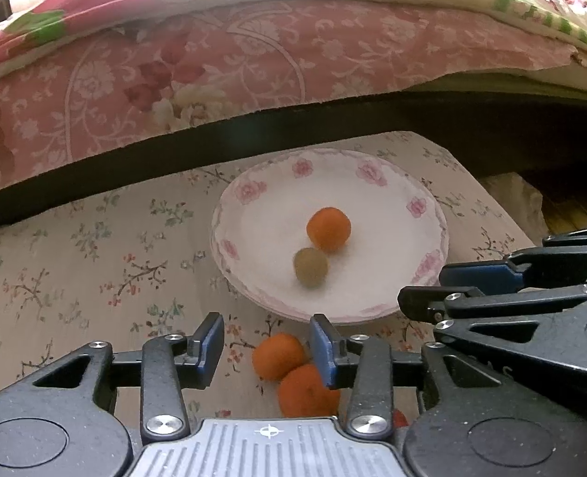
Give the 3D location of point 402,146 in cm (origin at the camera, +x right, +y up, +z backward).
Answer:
(12.8, 10.7, -38.4)

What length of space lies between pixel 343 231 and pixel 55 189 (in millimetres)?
302

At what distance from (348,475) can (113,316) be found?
24.1 cm

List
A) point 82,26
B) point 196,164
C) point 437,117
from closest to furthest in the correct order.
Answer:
1. point 82,26
2. point 196,164
3. point 437,117

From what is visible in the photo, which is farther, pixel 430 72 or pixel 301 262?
pixel 430 72

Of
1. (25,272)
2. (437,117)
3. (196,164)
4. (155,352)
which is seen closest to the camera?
(155,352)

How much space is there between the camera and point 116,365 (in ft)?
0.293

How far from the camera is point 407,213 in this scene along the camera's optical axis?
288 millimetres

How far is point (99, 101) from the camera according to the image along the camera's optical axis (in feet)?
0.928

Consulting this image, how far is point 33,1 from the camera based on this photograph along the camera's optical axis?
0.916 meters

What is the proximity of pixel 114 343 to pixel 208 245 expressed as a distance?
11.3 cm

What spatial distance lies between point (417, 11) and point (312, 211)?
28.2 centimetres

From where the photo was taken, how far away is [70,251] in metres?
0.283

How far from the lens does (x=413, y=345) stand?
22.2 cm

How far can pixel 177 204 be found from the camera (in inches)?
12.78

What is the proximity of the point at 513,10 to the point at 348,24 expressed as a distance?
28.0 centimetres

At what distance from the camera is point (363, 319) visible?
204 mm

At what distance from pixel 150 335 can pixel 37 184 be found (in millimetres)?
225

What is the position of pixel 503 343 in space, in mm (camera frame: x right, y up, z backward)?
(61, -30, -83)

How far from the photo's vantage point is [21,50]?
8.59 inches

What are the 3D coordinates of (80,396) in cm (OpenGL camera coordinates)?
(-4.8, -3.6, -6.3)

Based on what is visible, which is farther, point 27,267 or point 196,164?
point 196,164

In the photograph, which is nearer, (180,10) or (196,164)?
(180,10)
